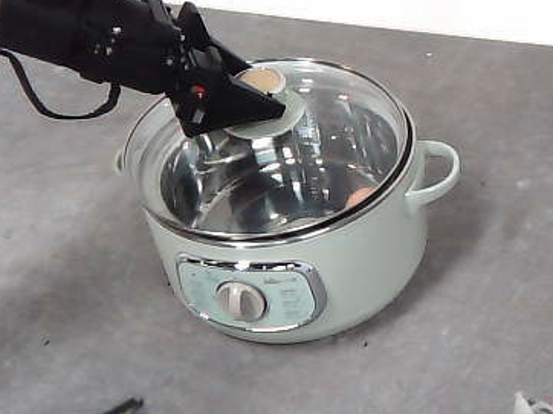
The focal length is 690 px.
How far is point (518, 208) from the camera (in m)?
0.693
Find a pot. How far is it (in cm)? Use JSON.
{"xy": [301, 277], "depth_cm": 52.0}
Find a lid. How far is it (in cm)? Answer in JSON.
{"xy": [316, 133], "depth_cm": 65.0}
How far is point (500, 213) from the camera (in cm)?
69.1
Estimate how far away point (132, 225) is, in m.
0.745
